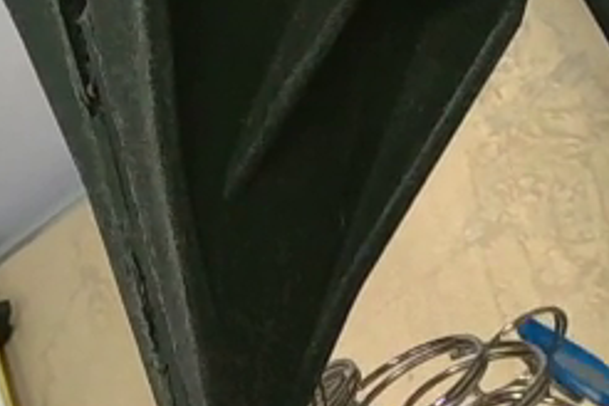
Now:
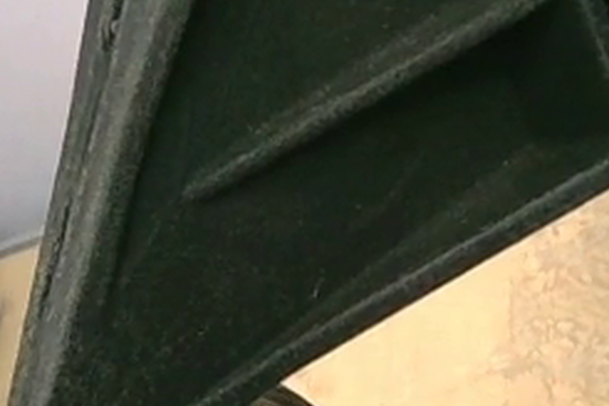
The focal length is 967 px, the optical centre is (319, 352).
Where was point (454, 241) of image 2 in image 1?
moved
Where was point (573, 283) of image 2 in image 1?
[524, 139]
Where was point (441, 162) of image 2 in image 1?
moved
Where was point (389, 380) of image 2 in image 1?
[377, 277]
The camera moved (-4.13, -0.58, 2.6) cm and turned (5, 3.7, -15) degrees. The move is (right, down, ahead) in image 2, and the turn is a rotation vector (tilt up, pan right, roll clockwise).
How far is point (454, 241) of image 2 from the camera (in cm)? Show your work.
Same point in image 1: it moved, so can't triangulate
Depth by eye ~ 11.9 cm
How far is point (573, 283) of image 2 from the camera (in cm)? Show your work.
Same point in image 1: (524, 139)
Lens distortion: small
Without the rotation = (524, 139) rotated by (-5, -3.7, 15) degrees = (494, 278)
Shift in x = 494 - 573 = -79 px
Pixels from centre = 494 - 319 = 175 px
Depth = (focal length * move right - pixels from centre * move ahead) / shift = (967 * (-4.13) - 175 * 2.6) / (-79) = (-3993.71 - 455) / (-79) = -4448.71 / (-79) = 56.3 cm
